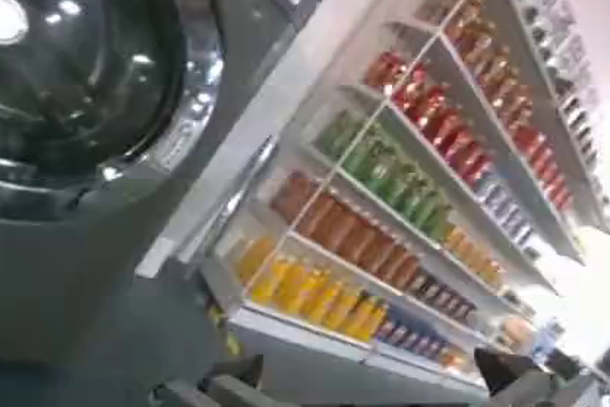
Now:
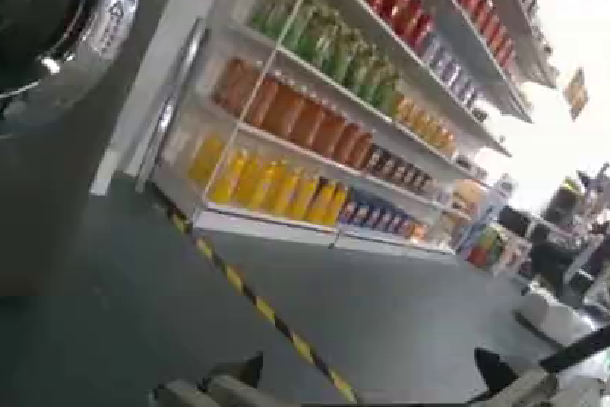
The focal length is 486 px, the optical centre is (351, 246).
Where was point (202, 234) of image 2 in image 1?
[234, 331]
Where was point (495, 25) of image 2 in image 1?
[553, 172]
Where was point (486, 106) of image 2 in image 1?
[539, 245]
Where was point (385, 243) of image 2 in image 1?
[420, 368]
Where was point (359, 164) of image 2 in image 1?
[402, 285]
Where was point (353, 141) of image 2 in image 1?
[399, 262]
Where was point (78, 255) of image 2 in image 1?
[110, 331]
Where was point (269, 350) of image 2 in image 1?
out of view
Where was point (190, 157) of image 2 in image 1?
[239, 255]
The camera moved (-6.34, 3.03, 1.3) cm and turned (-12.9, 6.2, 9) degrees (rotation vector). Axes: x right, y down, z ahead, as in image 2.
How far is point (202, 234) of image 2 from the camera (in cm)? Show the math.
Match in image 1: (234, 331)
Lens distortion: small
With the camera's turn undone = (234, 331) rotated by (12.9, -6.2, -9) degrees = (186, 244)
Parallax in x = 186 − 202 = -16 px
Pixels from centre = 186 − 351 = -165 px
Depth = (focal length × move right − pixels from centre × move ahead) / parallax = (486 × (-6.34) − (-165) × 1.3) / (-16) = (-3081.24 − (-214.5)) / (-16) = -2866.74 / (-16) = 179.2 cm
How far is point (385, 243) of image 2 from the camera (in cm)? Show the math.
Match in image 1: (420, 368)
Lens distortion: small
With the camera's turn undone = (420, 368) rotated by (12.9, -6.2, -9) degrees = (375, 248)
Parallax in x = 375 − 385 = -10 px
Pixels from centre = 375 − 351 = 24 px
Depth = (focal length × move right − pixels from centre × move ahead) / parallax = (486 × (-6.34) − 24 × 1.3) / (-10) = (-3081.24 − 31.2) / (-10) = -3112.44 / (-10) = 311.2 cm
